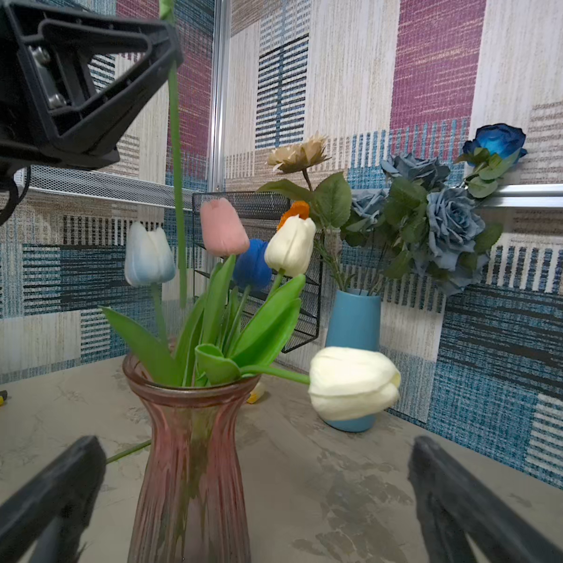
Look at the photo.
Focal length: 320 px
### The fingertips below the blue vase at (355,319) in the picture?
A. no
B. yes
B

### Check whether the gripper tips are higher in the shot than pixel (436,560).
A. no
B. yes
B

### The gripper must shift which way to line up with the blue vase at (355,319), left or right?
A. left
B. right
B

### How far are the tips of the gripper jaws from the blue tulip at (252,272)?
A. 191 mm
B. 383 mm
A

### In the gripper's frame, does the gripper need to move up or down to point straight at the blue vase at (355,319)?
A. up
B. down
B

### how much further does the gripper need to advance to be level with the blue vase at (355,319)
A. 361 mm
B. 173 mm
A

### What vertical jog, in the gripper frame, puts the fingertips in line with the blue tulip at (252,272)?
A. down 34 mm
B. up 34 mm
A

